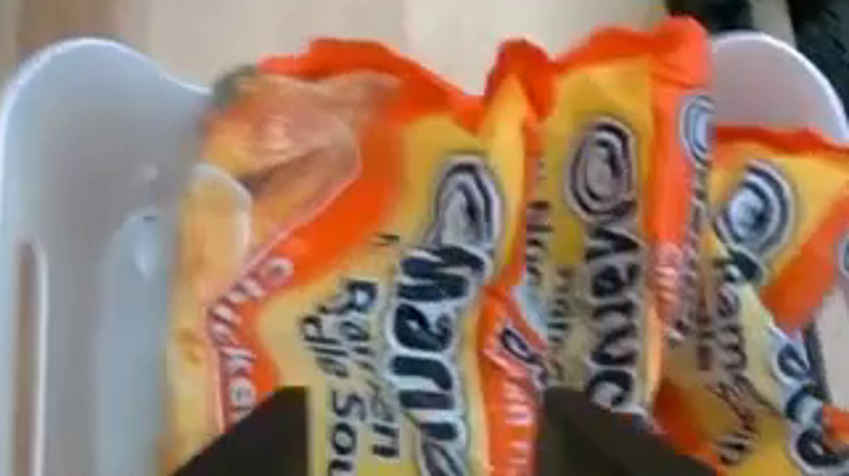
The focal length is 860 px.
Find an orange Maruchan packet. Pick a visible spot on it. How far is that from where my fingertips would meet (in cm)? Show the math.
Where the fingertips would meet: at (428, 428), depth ≈ 10.9 cm
Orange Maruchan packet: at (802, 191), depth ≈ 18.7 cm
Forward = object depth − fingertip depth = 18.7 − 10.9 = 7.8 cm
Right of the fingertips ≈ 9.0 cm
Down from the fingertips ≈ -3.9 cm
Distance = √(forward² + right² + down²) = √(7.8² + 9.0² + (-3.9)²) = 12.5 cm
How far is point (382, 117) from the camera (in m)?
0.18
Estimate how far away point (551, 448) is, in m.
0.10
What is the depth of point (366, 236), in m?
0.18
